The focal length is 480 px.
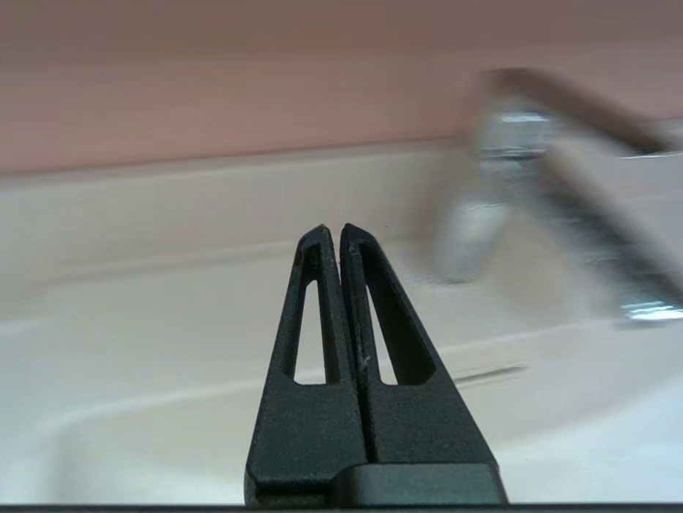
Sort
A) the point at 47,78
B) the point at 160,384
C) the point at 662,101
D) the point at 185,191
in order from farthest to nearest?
the point at 662,101, the point at 185,191, the point at 160,384, the point at 47,78

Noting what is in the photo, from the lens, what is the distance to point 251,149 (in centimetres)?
33.5

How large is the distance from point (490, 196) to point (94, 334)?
0.956 ft

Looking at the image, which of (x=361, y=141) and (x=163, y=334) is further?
(x=361, y=141)

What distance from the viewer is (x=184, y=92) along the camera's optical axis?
0.29 metres

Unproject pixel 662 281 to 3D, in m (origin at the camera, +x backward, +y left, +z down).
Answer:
(-0.232, -0.147, 0.012)

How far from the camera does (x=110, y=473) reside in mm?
282

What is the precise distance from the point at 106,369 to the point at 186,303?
0.07 m

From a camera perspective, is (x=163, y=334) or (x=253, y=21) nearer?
(x=253, y=21)

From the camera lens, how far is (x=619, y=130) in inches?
9.57

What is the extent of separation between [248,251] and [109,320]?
11.8cm

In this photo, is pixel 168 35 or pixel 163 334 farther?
pixel 163 334

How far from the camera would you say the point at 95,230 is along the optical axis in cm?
32.8

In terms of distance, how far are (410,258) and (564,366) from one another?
15.0 centimetres

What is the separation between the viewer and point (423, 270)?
0.39 meters

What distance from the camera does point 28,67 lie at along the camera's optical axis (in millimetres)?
251

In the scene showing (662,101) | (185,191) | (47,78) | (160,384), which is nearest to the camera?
(47,78)

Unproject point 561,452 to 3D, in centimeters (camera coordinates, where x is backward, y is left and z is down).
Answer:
(-41.6, -18.5, 16.7)

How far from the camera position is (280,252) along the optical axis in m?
0.38

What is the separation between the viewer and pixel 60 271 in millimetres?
343

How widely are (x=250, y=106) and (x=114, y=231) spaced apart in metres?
0.14

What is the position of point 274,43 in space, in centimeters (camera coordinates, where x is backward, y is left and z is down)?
(-28.6, 4.2, -13.0)

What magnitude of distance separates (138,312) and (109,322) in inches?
0.83
